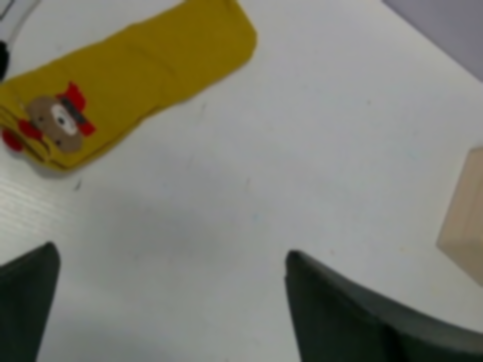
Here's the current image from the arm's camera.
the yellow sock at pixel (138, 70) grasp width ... 8 cm.
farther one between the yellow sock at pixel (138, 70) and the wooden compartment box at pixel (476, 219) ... The wooden compartment box.
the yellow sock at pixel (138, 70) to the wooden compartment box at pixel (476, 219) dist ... 43 cm.
